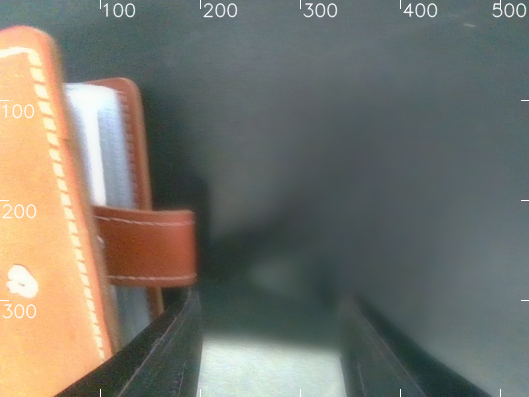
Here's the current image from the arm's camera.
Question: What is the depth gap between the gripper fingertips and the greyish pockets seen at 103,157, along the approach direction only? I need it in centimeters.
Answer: 0.6

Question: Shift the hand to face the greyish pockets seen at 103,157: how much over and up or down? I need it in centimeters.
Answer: left: 4.3 / up: 4.5

